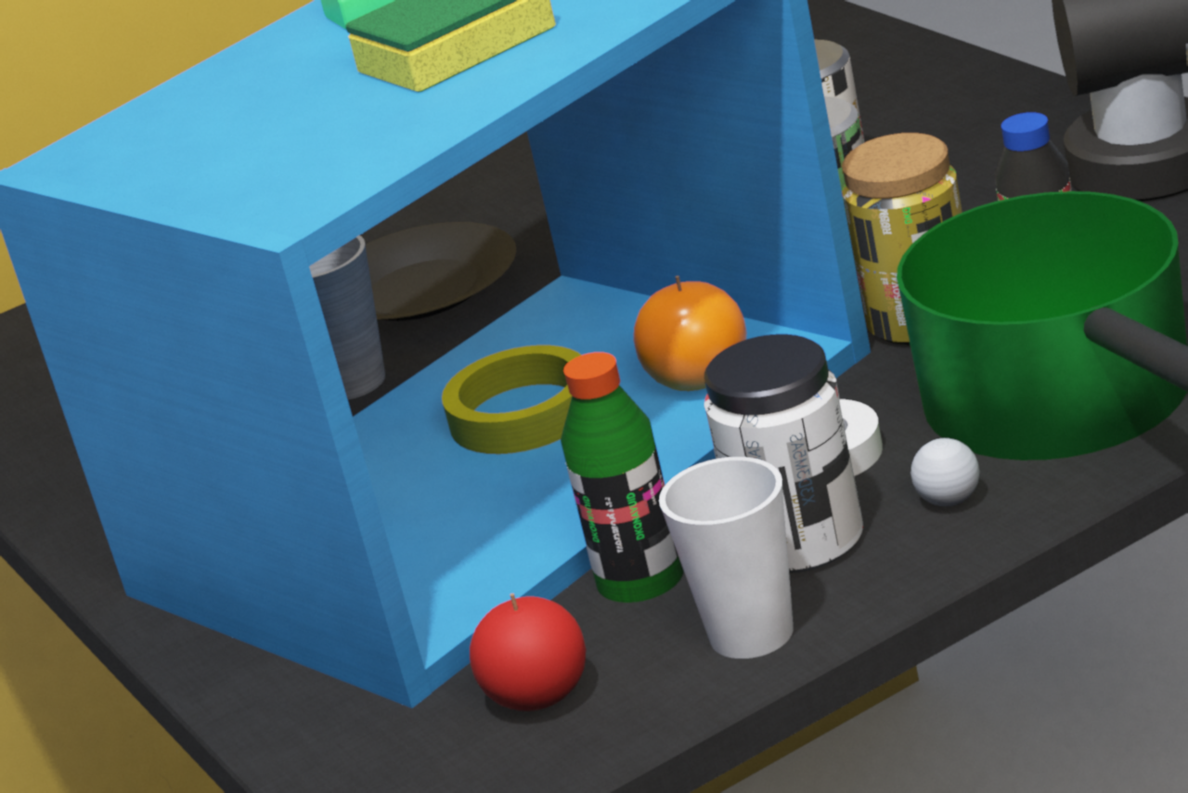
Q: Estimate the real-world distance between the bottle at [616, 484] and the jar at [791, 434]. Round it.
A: 10cm.
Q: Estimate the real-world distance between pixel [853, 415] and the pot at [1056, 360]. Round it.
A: 15cm.
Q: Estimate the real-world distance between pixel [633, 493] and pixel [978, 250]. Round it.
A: 32cm.
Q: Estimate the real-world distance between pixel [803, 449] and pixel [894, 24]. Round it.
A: 82cm.
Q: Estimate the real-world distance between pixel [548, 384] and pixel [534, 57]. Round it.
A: 31cm.
